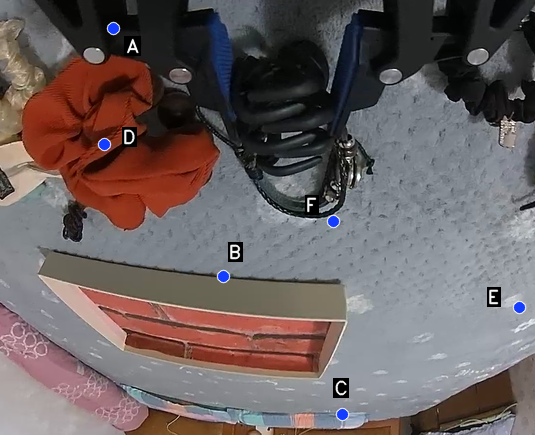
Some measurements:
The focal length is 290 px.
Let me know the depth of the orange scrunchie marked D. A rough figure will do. ~93 millimeters
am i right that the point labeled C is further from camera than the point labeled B yes
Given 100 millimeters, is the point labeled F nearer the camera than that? no
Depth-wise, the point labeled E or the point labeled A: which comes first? the point labeled A
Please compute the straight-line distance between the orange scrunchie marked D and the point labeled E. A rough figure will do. ~442 millimeters
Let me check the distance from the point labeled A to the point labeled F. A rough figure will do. ~164 millimeters
